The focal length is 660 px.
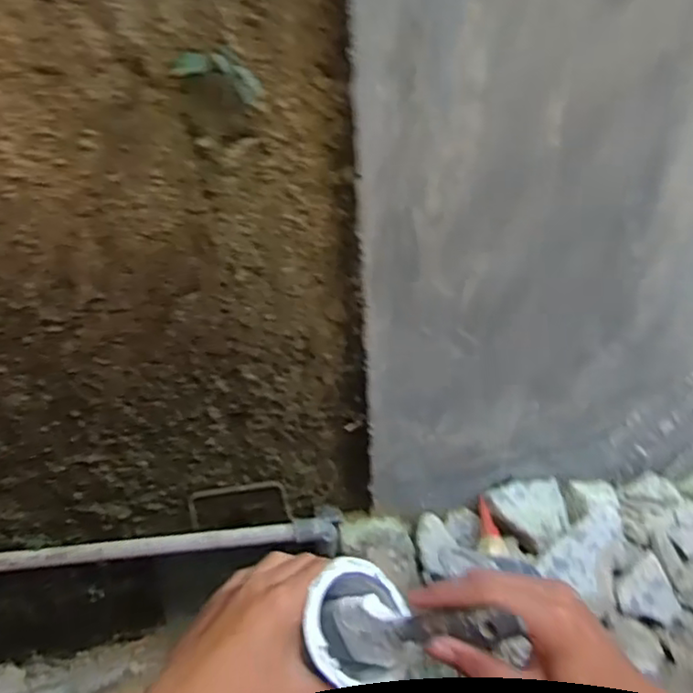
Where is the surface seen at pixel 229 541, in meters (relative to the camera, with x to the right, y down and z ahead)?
(-0.150, 0.251, 0.855)

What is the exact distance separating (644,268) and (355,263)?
0.346m

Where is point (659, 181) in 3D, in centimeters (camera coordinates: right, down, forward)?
(33.1, -17.4, 70.2)

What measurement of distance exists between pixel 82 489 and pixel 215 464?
0.516 feet

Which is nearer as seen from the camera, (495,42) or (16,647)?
(495,42)

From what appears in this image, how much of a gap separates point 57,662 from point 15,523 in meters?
0.320

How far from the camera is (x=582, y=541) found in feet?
3.056

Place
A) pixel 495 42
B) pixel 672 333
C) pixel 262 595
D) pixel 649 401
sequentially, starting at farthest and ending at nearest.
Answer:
pixel 649 401, pixel 672 333, pixel 495 42, pixel 262 595

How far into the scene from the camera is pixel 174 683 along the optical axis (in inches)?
17.03

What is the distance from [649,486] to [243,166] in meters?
0.793

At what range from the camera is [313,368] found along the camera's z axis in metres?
0.767

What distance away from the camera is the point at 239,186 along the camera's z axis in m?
0.612

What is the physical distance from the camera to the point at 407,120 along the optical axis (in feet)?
1.938

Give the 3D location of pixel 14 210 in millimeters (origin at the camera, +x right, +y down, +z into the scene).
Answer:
(-289, -118, 577)

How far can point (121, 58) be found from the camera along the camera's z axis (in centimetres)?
52.7

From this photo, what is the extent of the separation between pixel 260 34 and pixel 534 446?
665 millimetres

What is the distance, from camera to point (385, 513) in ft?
3.110

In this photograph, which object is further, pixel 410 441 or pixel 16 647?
pixel 16 647

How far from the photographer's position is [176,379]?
0.742 meters

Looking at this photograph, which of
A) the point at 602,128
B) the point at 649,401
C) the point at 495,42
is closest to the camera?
the point at 495,42

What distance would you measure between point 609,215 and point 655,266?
115mm

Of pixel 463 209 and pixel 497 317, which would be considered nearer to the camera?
pixel 463 209

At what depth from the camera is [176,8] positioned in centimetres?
51.2
